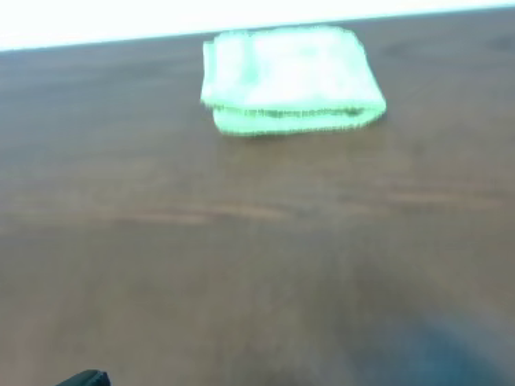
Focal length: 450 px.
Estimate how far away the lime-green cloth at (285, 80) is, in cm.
39.4
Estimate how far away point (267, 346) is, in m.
0.249
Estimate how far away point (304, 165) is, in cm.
35.7
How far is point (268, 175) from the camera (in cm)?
35.3
